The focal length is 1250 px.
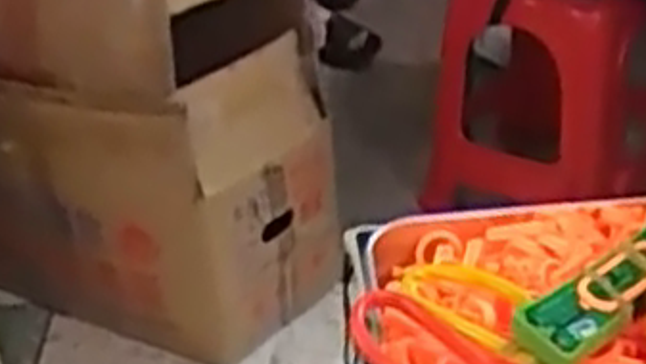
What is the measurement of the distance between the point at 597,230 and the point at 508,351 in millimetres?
114

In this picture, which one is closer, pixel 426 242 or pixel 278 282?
pixel 426 242

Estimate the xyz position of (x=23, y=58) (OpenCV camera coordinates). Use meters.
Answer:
(-0.401, -0.166, 1.708)

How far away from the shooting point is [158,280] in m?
1.747

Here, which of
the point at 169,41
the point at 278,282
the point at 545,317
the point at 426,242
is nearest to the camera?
the point at 545,317

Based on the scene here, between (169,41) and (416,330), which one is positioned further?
(169,41)

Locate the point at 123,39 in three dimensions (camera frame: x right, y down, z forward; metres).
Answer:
(-0.259, -0.186, 1.647)

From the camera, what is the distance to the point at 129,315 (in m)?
1.813

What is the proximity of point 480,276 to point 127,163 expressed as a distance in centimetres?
117.8

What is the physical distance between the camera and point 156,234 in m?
1.731

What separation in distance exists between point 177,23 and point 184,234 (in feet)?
0.954

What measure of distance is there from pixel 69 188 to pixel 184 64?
259 mm

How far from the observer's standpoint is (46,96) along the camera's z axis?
5.560 feet

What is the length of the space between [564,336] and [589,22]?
4.792 ft

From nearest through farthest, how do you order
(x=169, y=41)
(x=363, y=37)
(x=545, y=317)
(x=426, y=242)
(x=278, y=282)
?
1. (x=545, y=317)
2. (x=426, y=242)
3. (x=169, y=41)
4. (x=278, y=282)
5. (x=363, y=37)

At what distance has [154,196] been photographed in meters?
1.716

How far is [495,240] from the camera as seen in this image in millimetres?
630

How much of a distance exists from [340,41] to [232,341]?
1.103 metres

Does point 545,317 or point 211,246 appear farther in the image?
point 211,246

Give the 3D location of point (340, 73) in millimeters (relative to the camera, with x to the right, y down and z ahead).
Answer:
(36, -222, 2576)

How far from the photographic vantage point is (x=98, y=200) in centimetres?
174.5

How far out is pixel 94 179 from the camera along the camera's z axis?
1.733 meters

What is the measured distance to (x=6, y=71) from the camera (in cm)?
173.0
